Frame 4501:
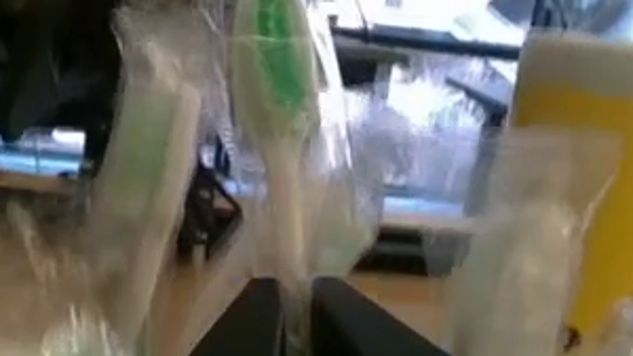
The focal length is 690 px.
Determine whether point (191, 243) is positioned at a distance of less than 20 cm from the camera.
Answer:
no
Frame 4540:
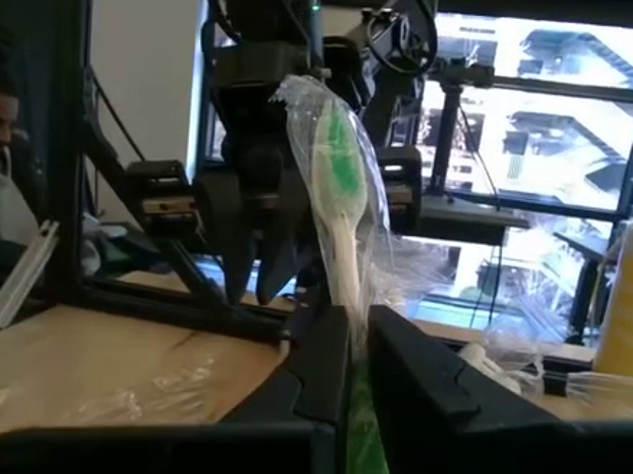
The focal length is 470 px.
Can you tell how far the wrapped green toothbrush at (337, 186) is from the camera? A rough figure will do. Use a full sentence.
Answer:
The depth of the wrapped green toothbrush at (337, 186) is 11 cm.
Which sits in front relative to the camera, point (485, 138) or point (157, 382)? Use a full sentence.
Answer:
Comparing how far point (485, 138) and point (157, 382) are from the camera, the nearer is point (157, 382).
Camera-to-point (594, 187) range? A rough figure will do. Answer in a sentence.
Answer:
The distance from the camera to point (594, 187) comes out to 303 cm.
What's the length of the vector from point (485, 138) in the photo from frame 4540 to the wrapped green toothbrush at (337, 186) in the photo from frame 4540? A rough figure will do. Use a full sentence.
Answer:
The 3D distance between point (485, 138) in the photo from frame 4540 and the wrapped green toothbrush at (337, 186) in the photo from frame 4540 comes to 334 cm.
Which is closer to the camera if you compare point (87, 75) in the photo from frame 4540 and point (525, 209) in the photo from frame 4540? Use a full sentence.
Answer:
The nearer to the camera, of point (87, 75) in the photo from frame 4540 and point (525, 209) in the photo from frame 4540, is point (87, 75) in the photo from frame 4540.
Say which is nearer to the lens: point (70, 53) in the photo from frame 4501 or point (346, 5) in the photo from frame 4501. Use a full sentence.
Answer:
Of point (346, 5) in the photo from frame 4501 and point (70, 53) in the photo from frame 4501, the one nearer the lens is point (70, 53) in the photo from frame 4501.
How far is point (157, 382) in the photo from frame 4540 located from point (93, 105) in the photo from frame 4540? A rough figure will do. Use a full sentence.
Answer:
distance from point (157, 382) in the photo from frame 4540 to point (93, 105) in the photo from frame 4540 is roughly 34 cm
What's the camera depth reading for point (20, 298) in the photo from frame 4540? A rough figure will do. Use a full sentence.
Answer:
Point (20, 298) in the photo from frame 4540 appears at a camera distance of 53 cm.
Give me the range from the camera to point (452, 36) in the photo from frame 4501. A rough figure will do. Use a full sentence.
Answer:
The camera is separated from point (452, 36) in the photo from frame 4501 by 338 cm.
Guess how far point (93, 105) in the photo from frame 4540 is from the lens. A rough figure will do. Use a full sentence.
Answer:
The photo places point (93, 105) in the photo from frame 4540 at a depth of 56 cm.
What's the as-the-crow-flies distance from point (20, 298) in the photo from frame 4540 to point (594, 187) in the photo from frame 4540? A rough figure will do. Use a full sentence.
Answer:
Going straight from point (20, 298) in the photo from frame 4540 to point (594, 187) in the photo from frame 4540 covers 333 cm.
